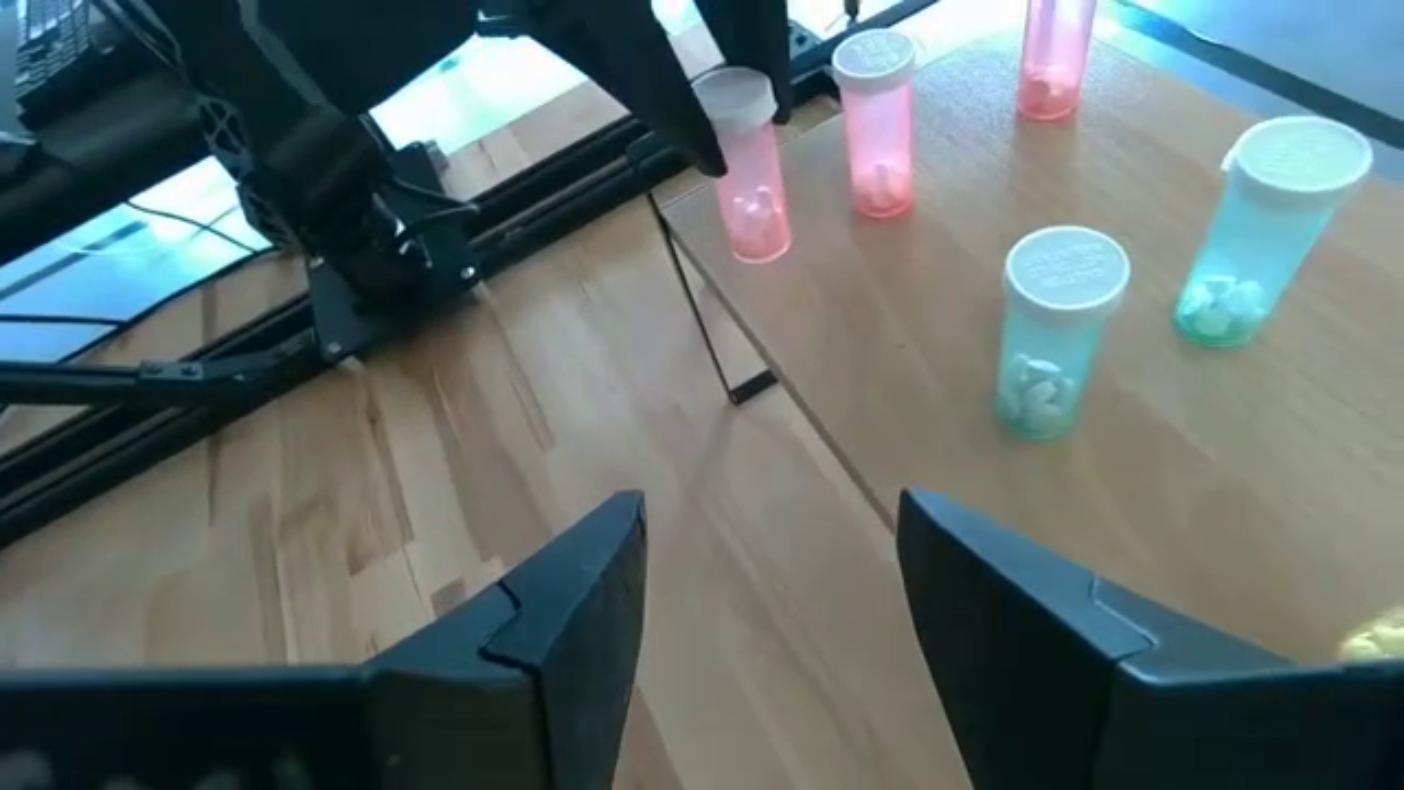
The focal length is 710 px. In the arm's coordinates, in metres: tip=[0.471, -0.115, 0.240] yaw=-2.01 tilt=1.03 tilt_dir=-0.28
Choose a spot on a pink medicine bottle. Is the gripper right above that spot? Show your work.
Pink medicine bottle: at (1040, 58)
Where the gripper would land: (890, 779)
Error right in the picture: about 0.097 m
Error up in the picture: about 0.211 m
Picture right, in the arm's axes = (cos(yaw), sin(yaw)) = (cos(-2.01), sin(-2.01)) = (-0.425, -0.905)
Picture up, in the arm's axes = (-sin(yaw), cos(yaw)) = (0.905, -0.425)
Move = error right * picture right + error up * picture up = 0.097 * (-0.425, -0.905) + 0.211 * (0.905, -0.425) = (0.150, -0.177) m
Goal = tip + move = (0.471, -0.115) + (0.150, -0.177) = (0.621, -0.292) m
Length of the move = sqrt(0.150^2 + (-0.177)^2) = 0.232 m
Lined up (within 0.02 m)? 0.232 >= 0.02, so no
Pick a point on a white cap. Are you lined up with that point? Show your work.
White cap: at (874, 55)
Where the gripper would land: (890, 779)
Error right in the picture: about 0.033 m, ignoring height (the point only appears left of the landing spot because of the viewpoint)
Error up in the picture: about 0.174 m
Picture right, in the arm's axes = (cos(yaw), sin(yaw)) = (cos(-2.01), sin(-2.01)) = (-0.425, -0.905)
Picture up, in the arm's axes = (-sin(yaw), cos(yaw)) = (0.905, -0.425)
Move = error right * picture right + error up * picture up = 0.033 * (-0.425, -0.905) + 0.174 * (0.905, -0.425) = (0.143, -0.104) m
Goal = tip + move = (0.471, -0.115) + (0.143, -0.104) = (0.614, -0.219) m
Length of the move = sqrt(0.143^2 + (-0.104)^2) = 0.177 m
Lined up (within 0.02 m)? 0.177 >= 0.02, so no
